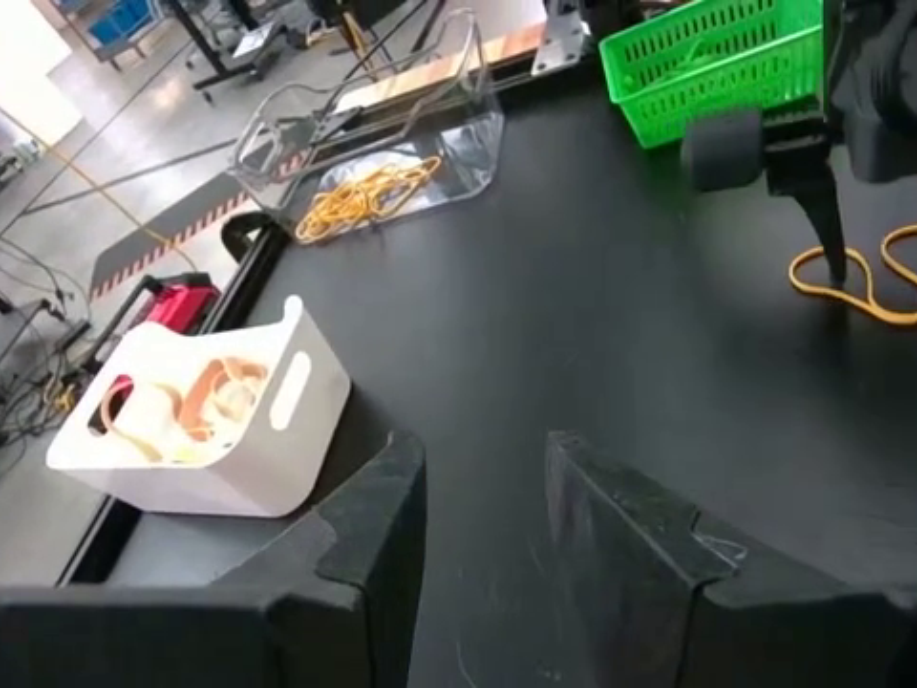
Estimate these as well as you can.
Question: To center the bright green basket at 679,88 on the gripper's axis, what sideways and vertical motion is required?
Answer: 17.4 centimeters right / 8.2 centimeters up.

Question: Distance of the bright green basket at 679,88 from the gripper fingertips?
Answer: 44.6 centimeters.

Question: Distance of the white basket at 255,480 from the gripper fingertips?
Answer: 30.4 centimeters.

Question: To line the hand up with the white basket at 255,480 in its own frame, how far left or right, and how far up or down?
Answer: 12.0 centimeters left / 15.1 centimeters down.

